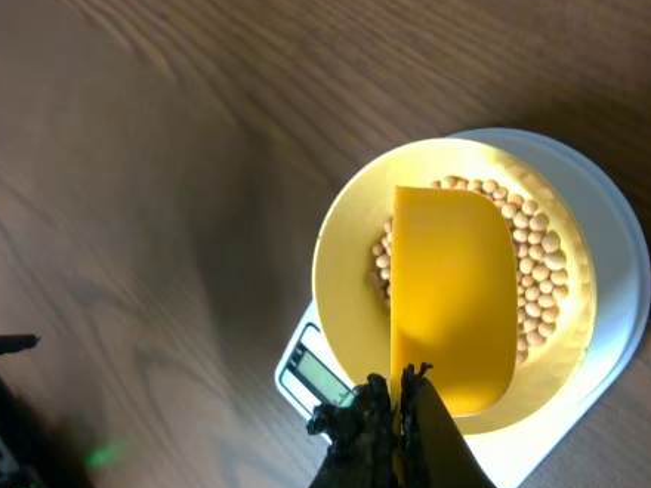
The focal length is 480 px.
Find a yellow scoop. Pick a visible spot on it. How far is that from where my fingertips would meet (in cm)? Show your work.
Where the fingertips would meet: at (380, 423), depth ~ 9.5 cm
Yellow scoop: at (453, 323), depth ~ 11.3 cm
Forward = object depth - fingertip depth = 11.3 - 9.5 = 1.8 cm
Right of the fingertips ~ 1.7 cm
Down from the fingertips ~ -1.7 cm
Straight-line distance = sqrt(forward**2 + right**2 + down**2) = sqrt(1.8**2 + 1.7**2 + (-1.7)**2) = 3.0 cm
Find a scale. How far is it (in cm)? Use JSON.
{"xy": [512, 448], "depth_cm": 24.0}
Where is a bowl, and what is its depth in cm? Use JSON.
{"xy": [426, 160], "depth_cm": 20.2}
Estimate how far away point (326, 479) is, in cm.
6.4
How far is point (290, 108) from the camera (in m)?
0.32
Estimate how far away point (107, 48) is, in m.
0.40
